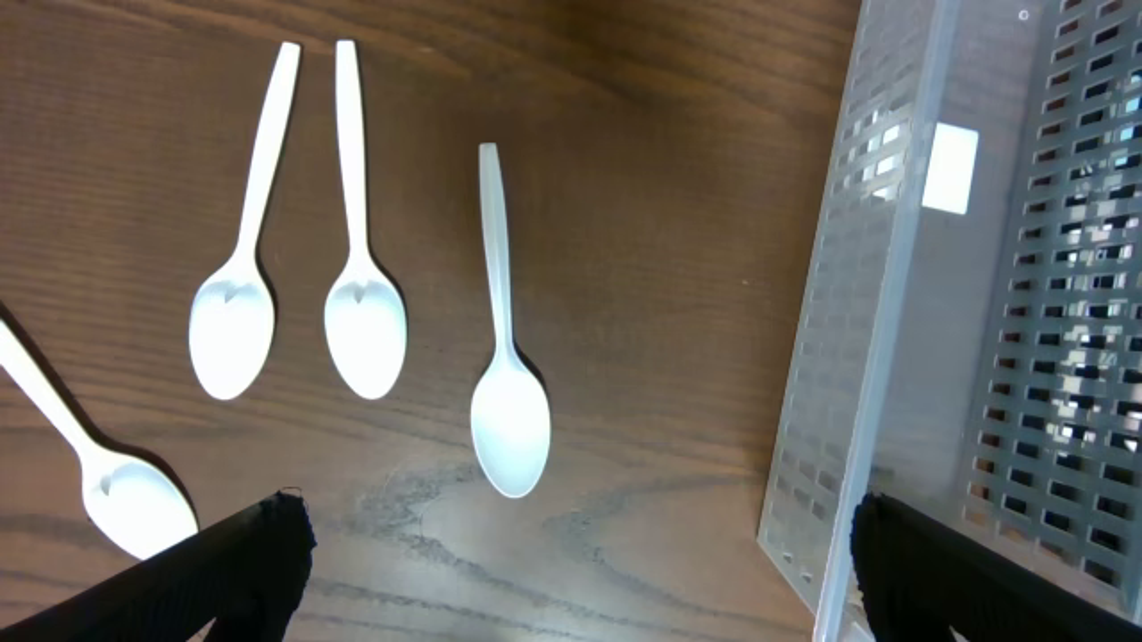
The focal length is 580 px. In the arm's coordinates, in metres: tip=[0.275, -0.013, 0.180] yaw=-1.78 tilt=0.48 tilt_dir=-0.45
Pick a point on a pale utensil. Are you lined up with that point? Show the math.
Pale utensil: pixel (232, 311)
Spot straight below the gripper: (527, 394)
Error right in the image ≈ -0.137 m
Error up in the image ≈ 0.038 m
Image right, in the arm's axes = (cos(yaw), sin(yaw)) = (cos(-1.78), sin(-1.78)) = (-0.208, -0.978)
Image up, in the arm's axes = (-sin(yaw), cos(yaw)) = (0.978, -0.208)
Move = error right × image right + error up × image up = -0.137 × (-0.208, -0.978) + 0.038 × (0.978, -0.208) = (0.066, 0.126) m
New position = tip + move = (0.275, -0.013) + (0.066, 0.126) = (0.341, 0.113) m
Length of the move = √(0.066² + 0.126²) = 0.142 m
Lined up (within 0.02 m)? 0.142 ≥ 0.02, so no
